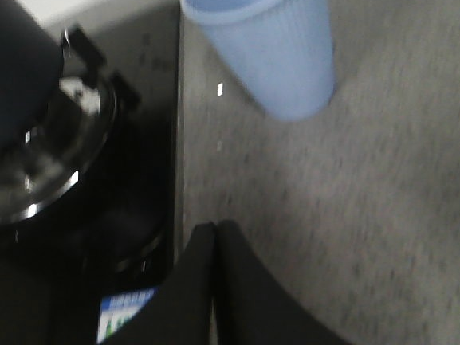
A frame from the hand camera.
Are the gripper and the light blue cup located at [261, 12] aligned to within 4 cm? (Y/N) N
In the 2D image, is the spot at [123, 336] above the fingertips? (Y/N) N.
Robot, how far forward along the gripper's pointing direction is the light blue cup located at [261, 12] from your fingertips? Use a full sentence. Along where the gripper points, the separation between its tips and the light blue cup located at [261, 12] is 4.3 in.
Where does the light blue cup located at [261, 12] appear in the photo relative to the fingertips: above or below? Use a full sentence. In the photo, the light blue cup located at [261, 12] is above the fingertips.
